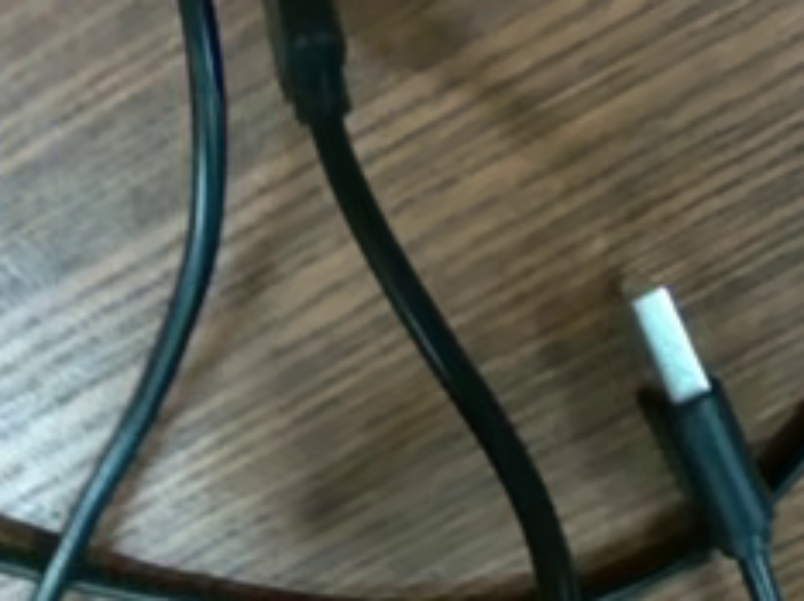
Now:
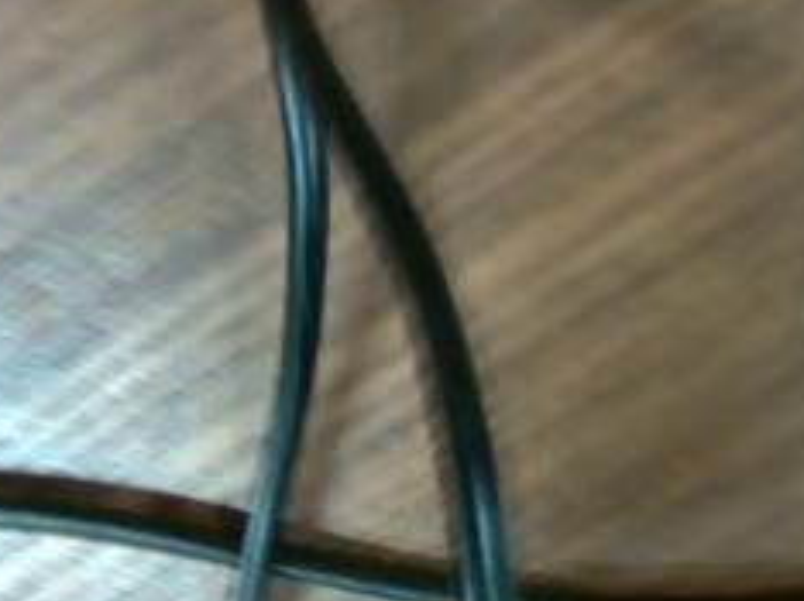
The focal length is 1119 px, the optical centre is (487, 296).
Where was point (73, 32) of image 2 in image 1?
out of view
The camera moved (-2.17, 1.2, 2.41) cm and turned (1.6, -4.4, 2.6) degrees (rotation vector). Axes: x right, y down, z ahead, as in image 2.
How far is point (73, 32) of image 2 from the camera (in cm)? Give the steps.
In image 1: out of view, so can't triangulate
Depth ≈ 10.8 cm
